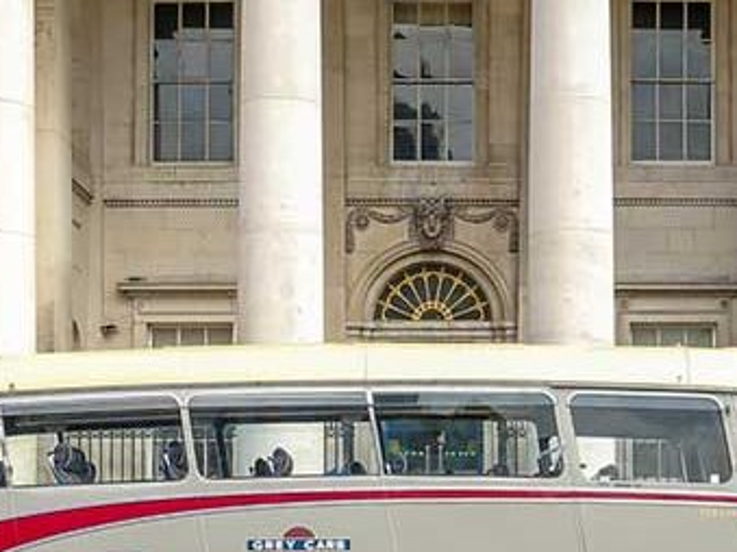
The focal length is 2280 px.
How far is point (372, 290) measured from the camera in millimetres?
30856

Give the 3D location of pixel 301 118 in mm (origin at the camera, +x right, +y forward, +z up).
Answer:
(-722, 24618, 1693)

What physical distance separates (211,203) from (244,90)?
20.0 ft

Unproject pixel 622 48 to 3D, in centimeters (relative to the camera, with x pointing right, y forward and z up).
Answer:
(342, 3073, 306)

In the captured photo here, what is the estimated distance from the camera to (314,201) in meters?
24.7

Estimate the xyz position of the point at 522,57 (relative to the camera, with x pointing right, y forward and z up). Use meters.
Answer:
(2.07, 30.63, 2.93)

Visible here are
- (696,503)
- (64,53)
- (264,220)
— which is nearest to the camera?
(696,503)

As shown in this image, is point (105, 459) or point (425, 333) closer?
point (105, 459)

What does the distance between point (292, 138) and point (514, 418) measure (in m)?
8.24

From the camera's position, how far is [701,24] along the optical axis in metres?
30.9

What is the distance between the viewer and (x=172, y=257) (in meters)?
30.8

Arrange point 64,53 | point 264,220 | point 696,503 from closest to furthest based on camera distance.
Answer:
1. point 696,503
2. point 264,220
3. point 64,53

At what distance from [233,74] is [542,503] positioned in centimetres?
1510

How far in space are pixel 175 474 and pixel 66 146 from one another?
12.5 metres

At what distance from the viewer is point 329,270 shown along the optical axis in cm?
3063

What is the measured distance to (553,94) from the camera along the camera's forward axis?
24.5 m

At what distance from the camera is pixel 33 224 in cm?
2635

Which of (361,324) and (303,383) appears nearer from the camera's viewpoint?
(303,383)

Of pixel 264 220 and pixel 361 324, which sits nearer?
pixel 264 220

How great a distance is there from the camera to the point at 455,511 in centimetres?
1677

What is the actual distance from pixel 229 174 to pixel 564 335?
792 cm

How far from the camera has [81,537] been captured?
16901 mm

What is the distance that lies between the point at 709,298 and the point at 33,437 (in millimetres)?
15265
